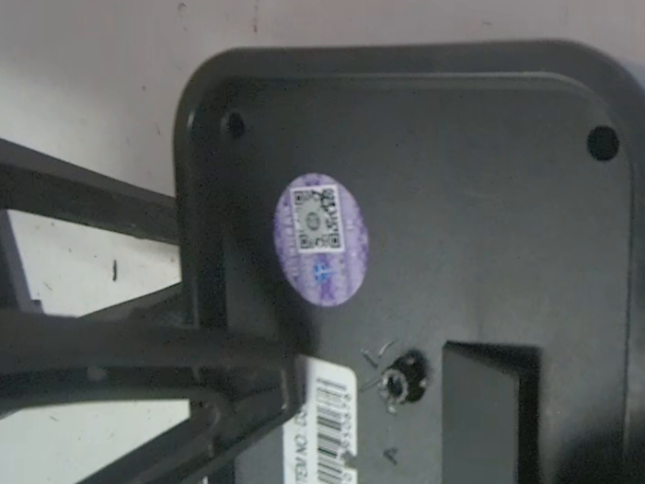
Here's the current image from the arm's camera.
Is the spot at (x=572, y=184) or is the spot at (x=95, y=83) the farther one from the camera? The spot at (x=95, y=83).
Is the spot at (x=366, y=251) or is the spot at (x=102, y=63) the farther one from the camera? The spot at (x=102, y=63).
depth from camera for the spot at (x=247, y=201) ~5.1 inches.
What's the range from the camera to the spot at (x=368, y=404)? ~4.6 inches.
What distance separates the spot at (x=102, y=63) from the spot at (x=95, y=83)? ~0.3 inches.
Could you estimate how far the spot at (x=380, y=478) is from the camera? ~4.7 inches.
